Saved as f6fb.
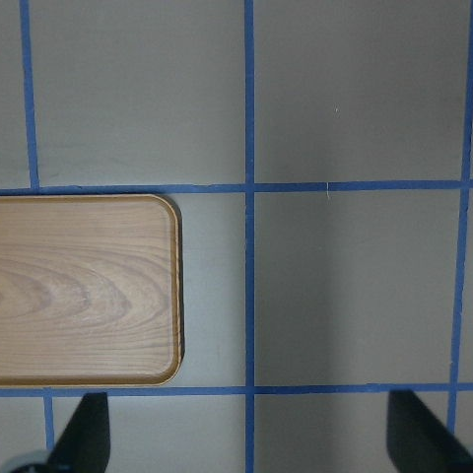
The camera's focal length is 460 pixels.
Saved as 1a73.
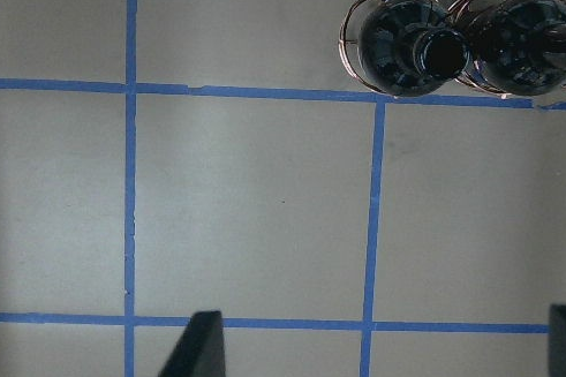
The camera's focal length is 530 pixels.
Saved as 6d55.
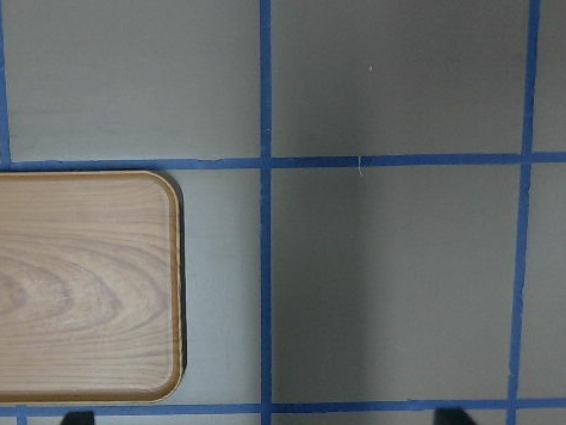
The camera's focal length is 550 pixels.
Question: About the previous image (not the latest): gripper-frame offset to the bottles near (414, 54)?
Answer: 2.5 cm right, 8.3 cm up and 12.8 cm forward

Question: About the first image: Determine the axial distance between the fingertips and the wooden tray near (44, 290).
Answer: roughly 36.5 cm

